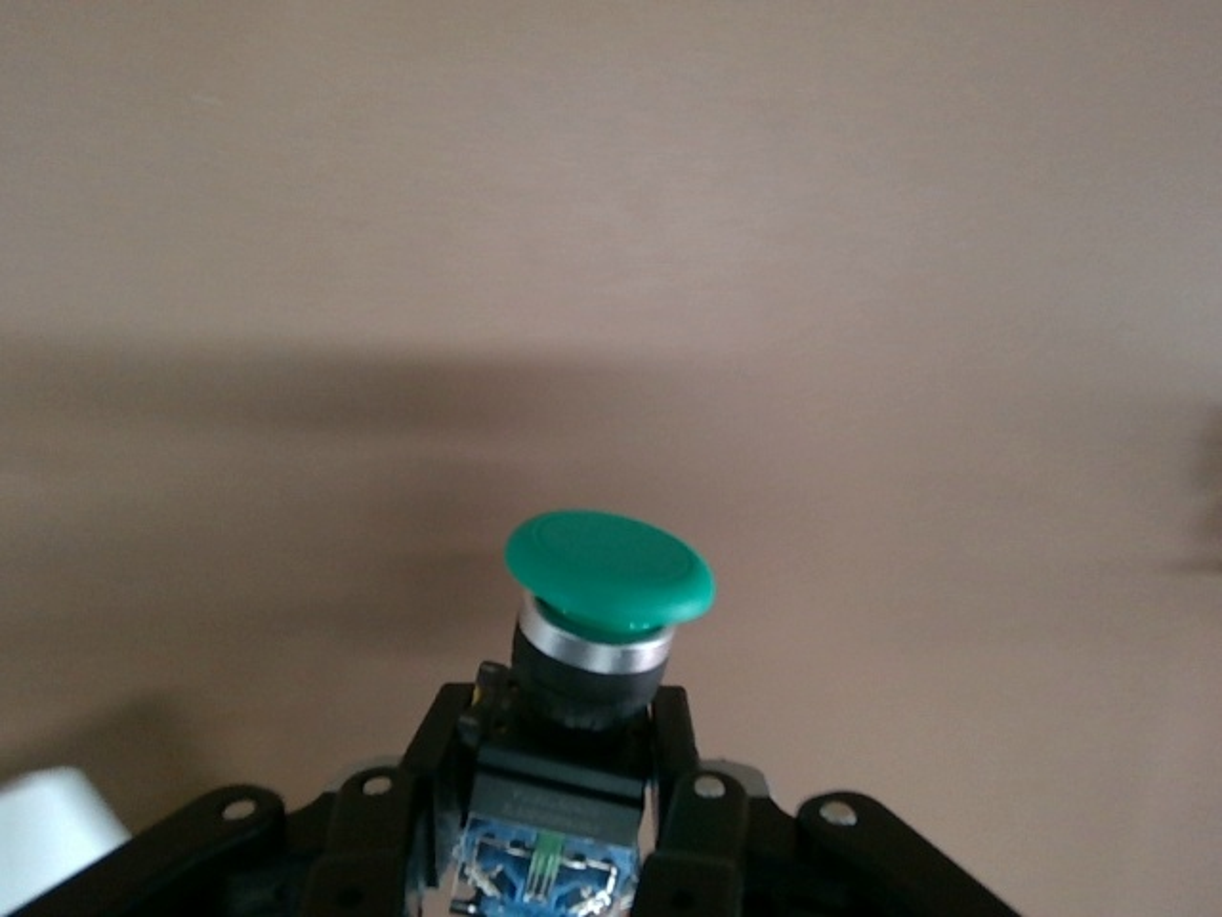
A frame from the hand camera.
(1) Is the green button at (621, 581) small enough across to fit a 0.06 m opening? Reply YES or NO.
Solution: YES
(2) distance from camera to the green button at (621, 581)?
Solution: Roughly 13.1 cm
